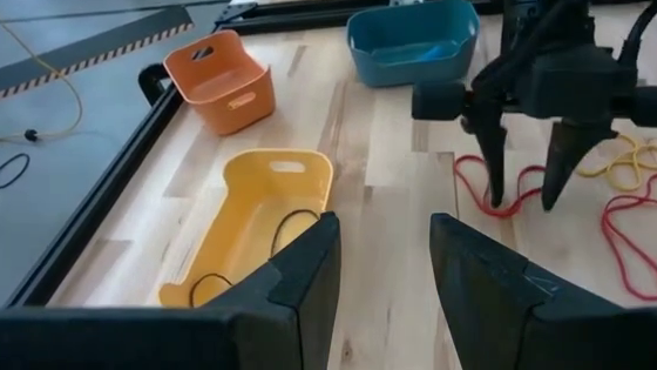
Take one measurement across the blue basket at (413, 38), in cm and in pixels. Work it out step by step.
Actual size ≈ 15.8 cm
Opposite edges: (349, 47), (476, 38)
Size in pixels = sqrt((476 - 349)^2 + (47 - 38)^2) = 127 px
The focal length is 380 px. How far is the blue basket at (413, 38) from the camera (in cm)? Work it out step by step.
Depth = focal length * actual size / size in pixels = 380 * 15.8 / 127 = 47.3 cm
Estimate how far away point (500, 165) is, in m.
0.300
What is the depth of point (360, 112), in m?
0.450
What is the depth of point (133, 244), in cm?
36.6
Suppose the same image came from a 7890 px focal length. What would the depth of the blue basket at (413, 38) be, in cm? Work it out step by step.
Depth = focal length * actual size / size in pixels = 7890 * 15.8 / 127 = 981.6 cm
